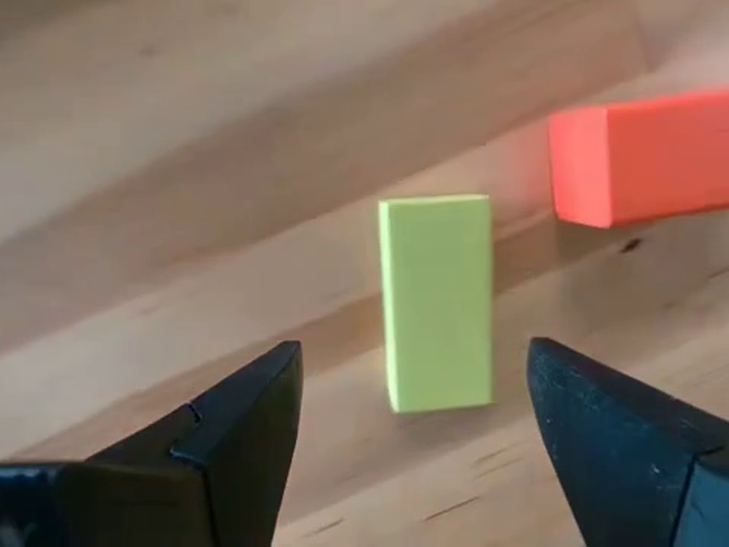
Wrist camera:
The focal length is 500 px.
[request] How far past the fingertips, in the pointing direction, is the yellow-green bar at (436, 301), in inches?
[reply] 1.2 inches in the pointing direction.
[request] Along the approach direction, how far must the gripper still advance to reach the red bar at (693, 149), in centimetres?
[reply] 2.9 centimetres forward.
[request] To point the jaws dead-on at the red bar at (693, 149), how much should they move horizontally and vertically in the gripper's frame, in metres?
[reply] Go 0.069 metres to the right and 0.042 metres up.
